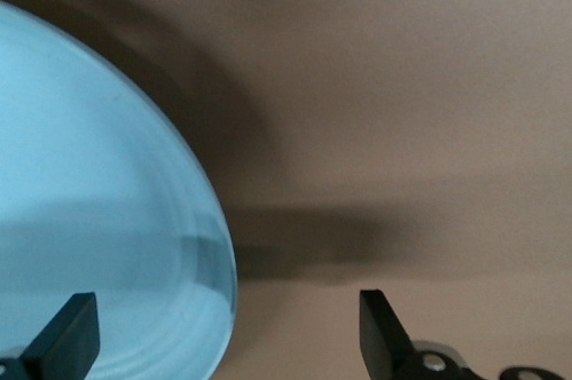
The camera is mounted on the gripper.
Gripper-frame vertical error to the light blue plate at (44,182), in cm? up 4.2
Left or right of the claw is the light blue plate at (44,182)? left
If we only count the gripper's forward direction, how far is the light blue plate at (44,182) from the fingertips, in cm? Leave out the unit. 0.7
